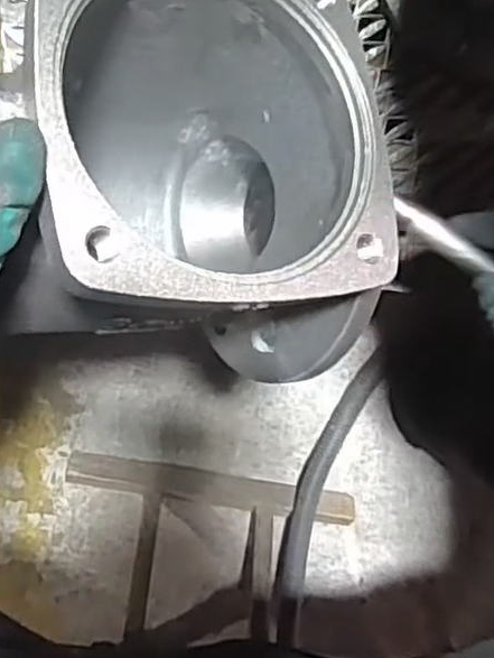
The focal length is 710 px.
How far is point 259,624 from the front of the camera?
2.387 ft

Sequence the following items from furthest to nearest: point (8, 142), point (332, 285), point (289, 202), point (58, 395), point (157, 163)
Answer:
point (58, 395) → point (157, 163) → point (289, 202) → point (332, 285) → point (8, 142)

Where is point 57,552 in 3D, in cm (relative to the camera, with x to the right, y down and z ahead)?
(-21.0, 23.8, 80.8)

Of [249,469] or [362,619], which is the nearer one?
[249,469]

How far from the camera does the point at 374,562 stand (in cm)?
84.5

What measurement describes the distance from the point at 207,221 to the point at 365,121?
0.462 ft

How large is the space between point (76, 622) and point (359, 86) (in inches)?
28.57

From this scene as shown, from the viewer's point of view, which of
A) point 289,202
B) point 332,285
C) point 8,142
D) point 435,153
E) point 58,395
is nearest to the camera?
point 8,142

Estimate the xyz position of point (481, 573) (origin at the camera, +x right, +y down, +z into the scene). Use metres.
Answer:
(0.235, 0.243, 0.833)

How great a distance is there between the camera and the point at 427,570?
2.792 feet

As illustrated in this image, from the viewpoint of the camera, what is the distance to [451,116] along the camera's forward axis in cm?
48.6

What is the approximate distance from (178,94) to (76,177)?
16.5 centimetres

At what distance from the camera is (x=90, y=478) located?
776mm

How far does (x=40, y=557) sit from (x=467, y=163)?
0.606 m

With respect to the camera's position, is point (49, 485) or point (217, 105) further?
point (49, 485)

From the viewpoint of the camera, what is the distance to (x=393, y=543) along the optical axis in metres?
0.838

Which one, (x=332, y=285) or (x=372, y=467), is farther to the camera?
(x=372, y=467)

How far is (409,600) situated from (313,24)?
717 millimetres

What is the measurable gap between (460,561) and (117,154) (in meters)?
0.632

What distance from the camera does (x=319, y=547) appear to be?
32.94 inches

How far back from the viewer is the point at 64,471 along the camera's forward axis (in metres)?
0.771

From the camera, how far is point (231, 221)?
42.9 centimetres

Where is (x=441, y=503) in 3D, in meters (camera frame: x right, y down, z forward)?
(0.198, 0.175, 0.827)
